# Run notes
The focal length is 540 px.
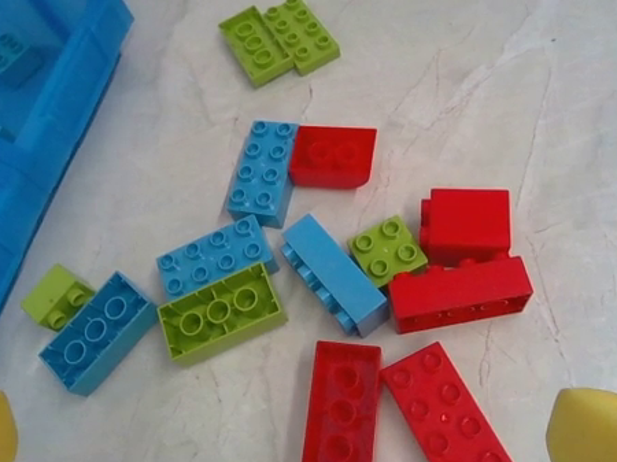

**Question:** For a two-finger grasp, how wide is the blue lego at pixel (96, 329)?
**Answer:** Close to 36mm.

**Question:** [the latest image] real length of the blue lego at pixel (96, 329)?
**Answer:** About 63mm, I think.

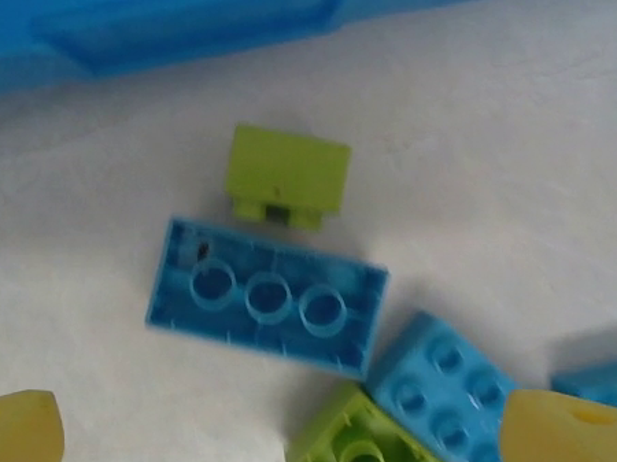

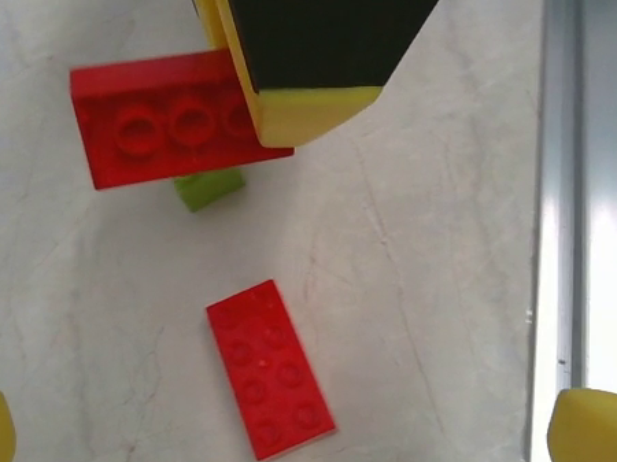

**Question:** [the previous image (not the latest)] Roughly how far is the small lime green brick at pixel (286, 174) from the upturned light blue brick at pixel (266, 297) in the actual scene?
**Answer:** ~36mm

